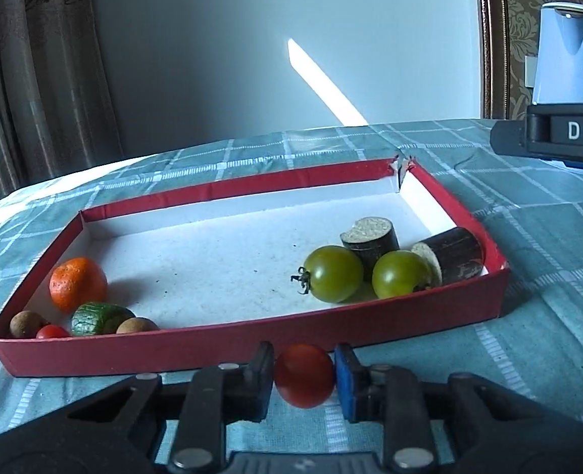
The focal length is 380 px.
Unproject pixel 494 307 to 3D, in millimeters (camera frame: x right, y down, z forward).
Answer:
(112, 38, 184)

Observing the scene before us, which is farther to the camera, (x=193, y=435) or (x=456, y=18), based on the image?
(x=456, y=18)

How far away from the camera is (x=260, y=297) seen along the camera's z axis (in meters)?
0.23

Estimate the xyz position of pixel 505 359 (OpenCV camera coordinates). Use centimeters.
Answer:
(10.9, 6.1, 16.2)

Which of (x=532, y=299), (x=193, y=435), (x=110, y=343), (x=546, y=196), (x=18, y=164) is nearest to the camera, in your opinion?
(x=193, y=435)

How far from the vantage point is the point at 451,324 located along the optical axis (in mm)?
184

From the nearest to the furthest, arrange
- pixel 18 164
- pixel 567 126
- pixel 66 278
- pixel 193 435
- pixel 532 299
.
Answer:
pixel 193 435 < pixel 567 126 < pixel 532 299 < pixel 66 278 < pixel 18 164

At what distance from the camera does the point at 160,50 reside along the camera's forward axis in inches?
42.69

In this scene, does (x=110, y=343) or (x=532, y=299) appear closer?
(x=110, y=343)

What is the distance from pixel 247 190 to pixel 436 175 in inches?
8.15

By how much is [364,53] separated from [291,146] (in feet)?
2.06

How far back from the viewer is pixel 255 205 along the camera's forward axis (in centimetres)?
34.0

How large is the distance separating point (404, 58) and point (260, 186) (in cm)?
84.6

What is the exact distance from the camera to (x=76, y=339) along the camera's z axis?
0.17 meters

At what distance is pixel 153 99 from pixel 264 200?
3.414 ft

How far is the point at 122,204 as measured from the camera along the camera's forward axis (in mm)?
332

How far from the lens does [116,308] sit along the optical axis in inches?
7.72

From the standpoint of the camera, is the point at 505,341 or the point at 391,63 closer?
the point at 505,341

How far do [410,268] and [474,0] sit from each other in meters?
0.97

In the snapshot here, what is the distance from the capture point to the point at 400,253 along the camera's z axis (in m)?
0.20

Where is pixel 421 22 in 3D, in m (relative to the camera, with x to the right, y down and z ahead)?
(0.356, -0.608, 0.889)

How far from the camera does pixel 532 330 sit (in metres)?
0.17

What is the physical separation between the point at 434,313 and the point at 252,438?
10.6 centimetres
